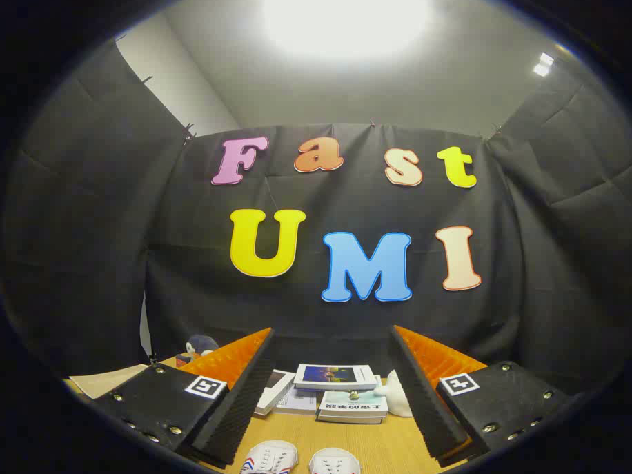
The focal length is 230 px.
How far is point (398, 184) from me, looking through this camera?
About 0.976 m
What's the depth of point (266, 147) in this frame?
About 1.133 m
Depth-wise, which is further back, point (201, 170) or point (178, 303)?
Point (201, 170)
What's the camera depth reading for point (461, 136)?
About 1.022 m
Give the depth of point (198, 228) relative to the camera.
About 1.012 m
Point (266, 147) from point (201, 170), distance?
About 0.395 m
From where this photo was taken, how far away is point (266, 208)?
About 1.021 m
What's the straight distance from point (398, 184) over to point (266, 208)?
About 0.622 m
